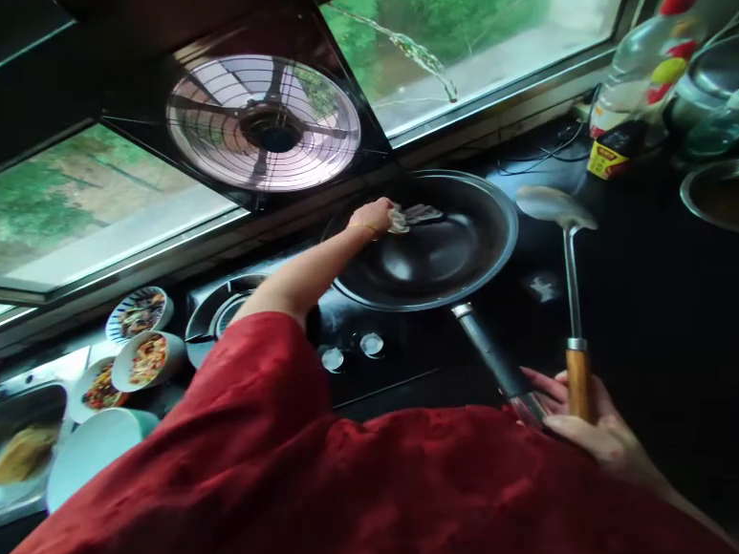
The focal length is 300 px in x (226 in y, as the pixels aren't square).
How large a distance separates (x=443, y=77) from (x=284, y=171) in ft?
1.209

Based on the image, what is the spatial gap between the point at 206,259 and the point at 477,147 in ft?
2.529

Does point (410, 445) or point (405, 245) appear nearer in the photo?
point (410, 445)

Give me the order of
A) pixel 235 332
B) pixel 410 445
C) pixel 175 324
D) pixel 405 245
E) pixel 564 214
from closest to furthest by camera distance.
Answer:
pixel 410 445, pixel 235 332, pixel 564 214, pixel 405 245, pixel 175 324

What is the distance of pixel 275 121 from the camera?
45.9 centimetres

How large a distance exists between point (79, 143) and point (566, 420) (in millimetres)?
9594

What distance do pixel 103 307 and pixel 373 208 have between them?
0.929 metres

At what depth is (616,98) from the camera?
43.3cm

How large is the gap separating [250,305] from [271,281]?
0.038 m

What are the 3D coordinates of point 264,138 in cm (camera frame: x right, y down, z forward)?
(-17.4, -30.3, 47.8)

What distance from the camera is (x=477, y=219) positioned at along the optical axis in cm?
47.5

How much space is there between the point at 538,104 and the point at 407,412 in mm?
768

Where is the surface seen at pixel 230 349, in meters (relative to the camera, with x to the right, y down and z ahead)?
(-0.104, 0.071, 0.250)

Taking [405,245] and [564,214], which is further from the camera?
[405,245]

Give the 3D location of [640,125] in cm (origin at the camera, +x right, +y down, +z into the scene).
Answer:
(41.7, -30.7, 39.6)

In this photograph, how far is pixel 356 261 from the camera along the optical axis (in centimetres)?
49.8

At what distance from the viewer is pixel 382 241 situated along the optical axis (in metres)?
0.549

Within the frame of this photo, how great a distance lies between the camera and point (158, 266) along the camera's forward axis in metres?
0.848

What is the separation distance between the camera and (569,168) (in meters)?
0.586

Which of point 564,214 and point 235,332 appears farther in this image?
point 564,214

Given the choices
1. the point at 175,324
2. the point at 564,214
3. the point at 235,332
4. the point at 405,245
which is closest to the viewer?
the point at 235,332

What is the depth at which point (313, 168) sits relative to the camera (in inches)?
22.62

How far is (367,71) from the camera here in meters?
3.201
